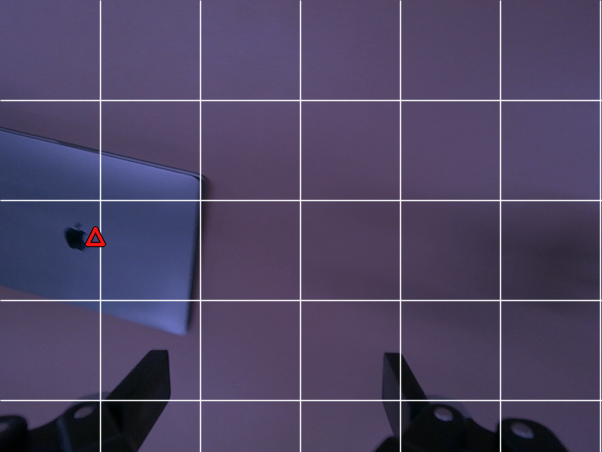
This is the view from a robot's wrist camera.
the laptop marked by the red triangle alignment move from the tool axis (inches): left: 9.5 / up: 0.6
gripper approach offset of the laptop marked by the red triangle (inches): 11.2
